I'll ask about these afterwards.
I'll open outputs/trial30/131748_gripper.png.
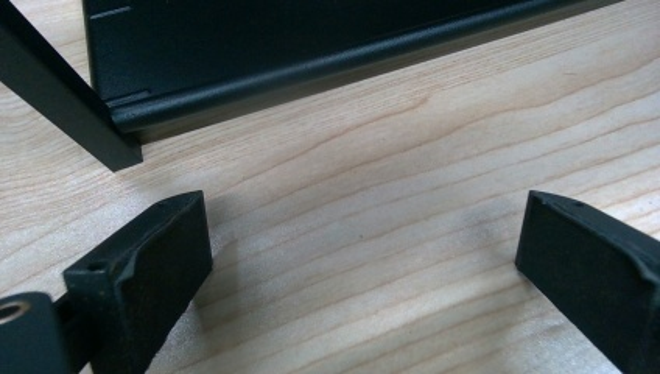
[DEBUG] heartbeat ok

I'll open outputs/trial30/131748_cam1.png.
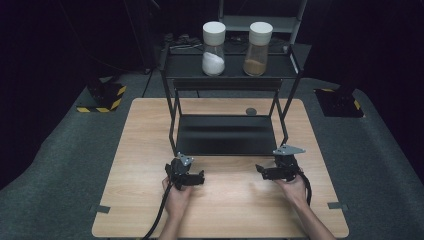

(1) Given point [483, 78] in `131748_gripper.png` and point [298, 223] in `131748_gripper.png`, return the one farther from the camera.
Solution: point [483, 78] in `131748_gripper.png`
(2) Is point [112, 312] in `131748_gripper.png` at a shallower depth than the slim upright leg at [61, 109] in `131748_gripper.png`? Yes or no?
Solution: yes
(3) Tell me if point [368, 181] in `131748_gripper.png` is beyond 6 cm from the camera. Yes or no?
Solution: yes
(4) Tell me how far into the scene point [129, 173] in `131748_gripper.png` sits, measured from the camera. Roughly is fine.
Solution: 15 cm
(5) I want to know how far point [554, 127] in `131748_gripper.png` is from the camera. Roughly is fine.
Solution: 16 cm
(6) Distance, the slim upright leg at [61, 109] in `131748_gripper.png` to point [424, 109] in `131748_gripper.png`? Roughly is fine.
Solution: 14 cm
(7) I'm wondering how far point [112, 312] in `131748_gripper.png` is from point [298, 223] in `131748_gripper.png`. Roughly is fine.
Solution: 8 cm
